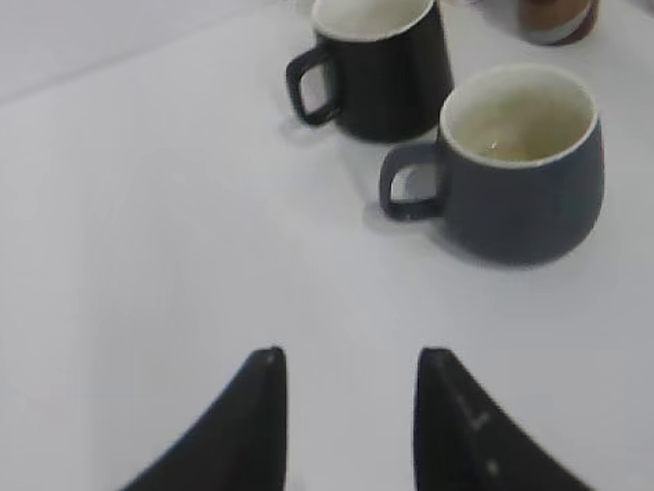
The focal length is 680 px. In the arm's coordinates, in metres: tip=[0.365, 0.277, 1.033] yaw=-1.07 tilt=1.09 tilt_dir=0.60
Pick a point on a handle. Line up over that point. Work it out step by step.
Handle: at (404, 156)
Spot straight below the gripper: below the picture
Gap right in the picture ~ 0.008 m
Gap up in the picture ~ 0.213 m
Picture right, in the arm's axes = (cos(yaw), sin(yaw)) = (cos(-1.07), sin(-1.07)) = (0.480, -0.877)
Picture up, in the arm's axes = (-sin(yaw), cos(yaw)) = (0.877, 0.480)
Move = gap right * picture right + gap up * picture up = 0.008 * (0.480, -0.877) + 0.213 * (0.877, 0.480) = (0.191, 0.095) m
Target = tip + move = (0.365, 0.277) + (0.191, 0.095) = (0.556, 0.372) m
Length of the move = sqrt(0.191**2 + 0.095**2) = 0.213 m
Lined up to begin with (within 0.02 m)? 0.213 >= 0.02, so no
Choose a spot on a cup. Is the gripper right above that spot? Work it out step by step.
Cup: at (542, 212)
Spot straight below the gripper: below the picture
Gap right in the picture ~ 0.075 m
Gap up in the picture ~ 0.176 m
Picture right, in the arm's axes = (cos(yaw), sin(yaw)) = (cos(-1.07), sin(-1.07)) = (0.480, -0.877)
Picture up, in the arm's axes = (-sin(yaw), cos(yaw)) = (0.877, 0.480)
Move = gap right * picture right + gap up * picture up = 0.075 * (0.480, -0.877) + 0.176 * (0.877, 0.480) = (0.190, 0.019) m
Target = tip + move = (0.365, 0.277) + (0.190, 0.019) = (0.555, 0.296) m
Length of the move = sqrt(0.190**2 + 0.019**2) = 0.191 m
Lined up (within 0.02 m)? 0.191 >= 0.02, so no
